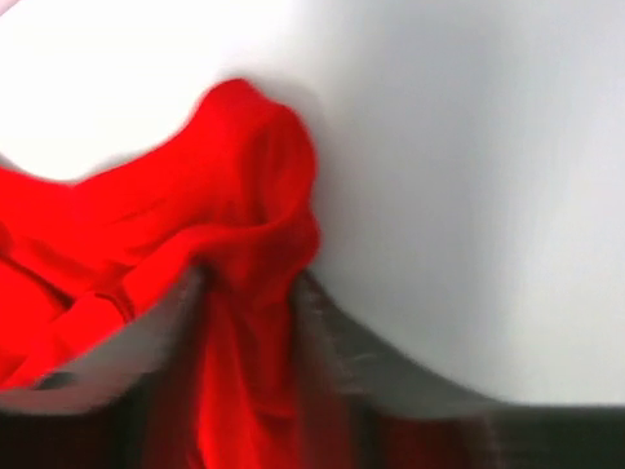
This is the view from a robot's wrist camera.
Operator: how far ahead of the gripper tips is the red fabric at pixel x=31, y=266 along its axis
(Unit: cm)
Robot: around 5.0 cm
Operator: How far is the red fabric at pixel x=31, y=266 displaced sideways from the gripper fingers? (Unit: cm)
Robot: left by 8.3 cm
